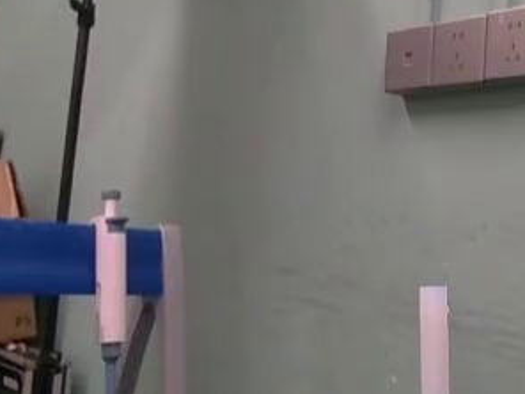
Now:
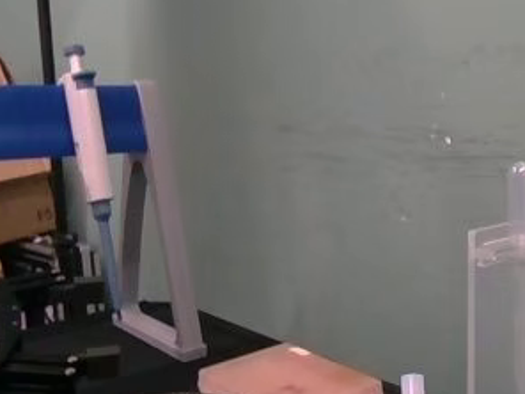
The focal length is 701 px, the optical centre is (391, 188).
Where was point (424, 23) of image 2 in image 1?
[435, 195]
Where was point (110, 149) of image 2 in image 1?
[128, 292]
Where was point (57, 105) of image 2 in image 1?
[86, 246]
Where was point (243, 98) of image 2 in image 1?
[248, 237]
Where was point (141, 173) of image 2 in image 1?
[150, 314]
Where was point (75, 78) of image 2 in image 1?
[108, 222]
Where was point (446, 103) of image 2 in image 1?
[448, 272]
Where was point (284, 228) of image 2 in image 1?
[271, 371]
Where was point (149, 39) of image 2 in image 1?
[163, 167]
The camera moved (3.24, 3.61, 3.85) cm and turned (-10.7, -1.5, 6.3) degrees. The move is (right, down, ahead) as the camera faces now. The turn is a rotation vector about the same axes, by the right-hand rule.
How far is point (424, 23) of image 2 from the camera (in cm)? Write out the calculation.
Match in image 1: (435, 195)
Lens distortion: small
Corrected for the turn = (435, 195) rotated by (10.7, 1.5, -6.3) degrees = (448, 57)
Disparity in y = 57 - 23 = 34 px
Pixels from centre = 57 - 188 = -131 px
Depth = (focal length * move down - pixels from centre * move ahead) / disparity = (701 * 3.61 - (-131) * 3.85) / 34 = (2530.61 - (-504.35)) / 34 = 3034.96 / 34 = 89.3 cm
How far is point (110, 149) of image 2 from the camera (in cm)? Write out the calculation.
Match in image 1: (128, 292)
Lens distortion: small
Corrected for the turn = (128, 292) rotated by (10.7, 1.5, -6.3) degrees = (158, 187)
Disparity in x = 158 - 110 = 48 px
Pixels from centre = 158 - 391 = -233 px
Depth = (focal length * move right - pixels from centre * move ahead) / disparity = (701 * 3.24 - (-233) * 3.85) / 48 = (2271.24 - (-897.05)) / 48 = 3168.29 / 48 = 66.0 cm
